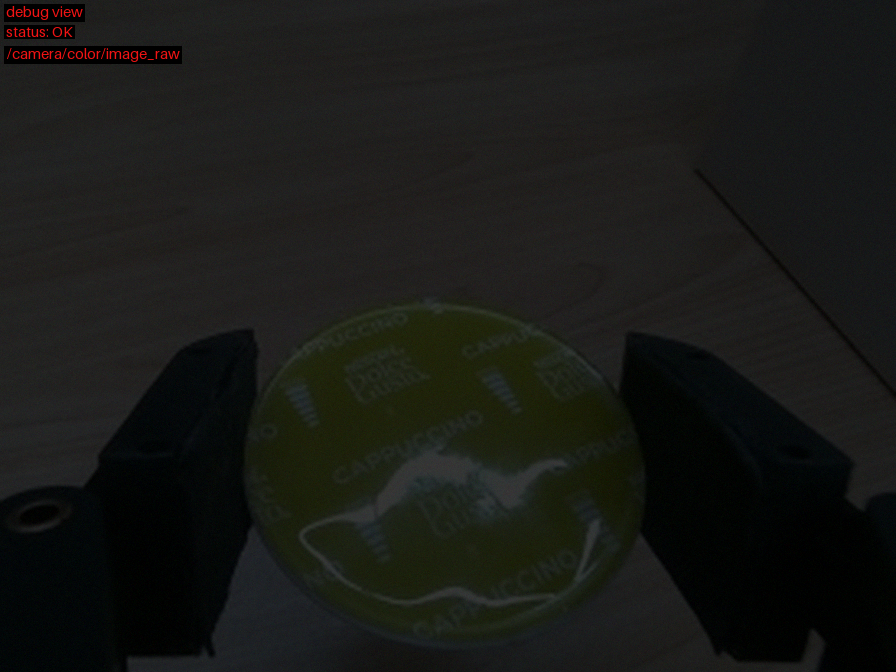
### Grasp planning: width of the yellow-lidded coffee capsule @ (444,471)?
Approx. 50 millimetres.

